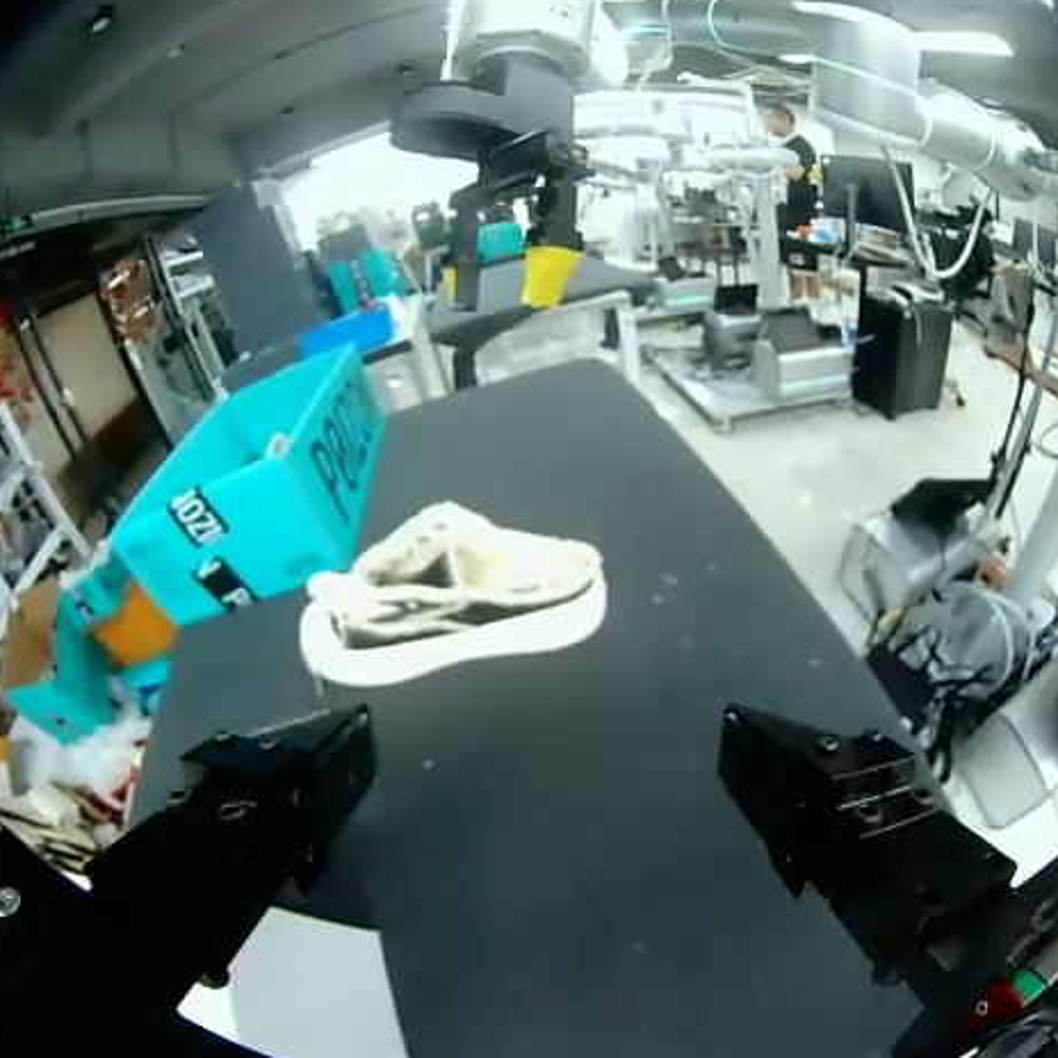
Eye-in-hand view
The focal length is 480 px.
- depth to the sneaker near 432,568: 365 millimeters
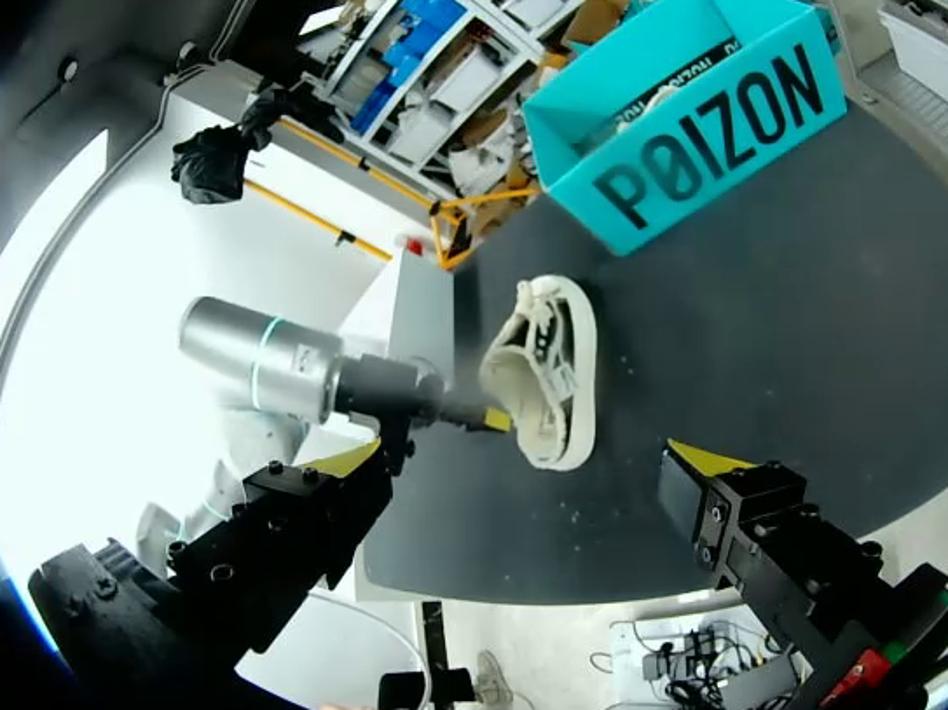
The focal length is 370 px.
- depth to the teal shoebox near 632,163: 362 millimeters
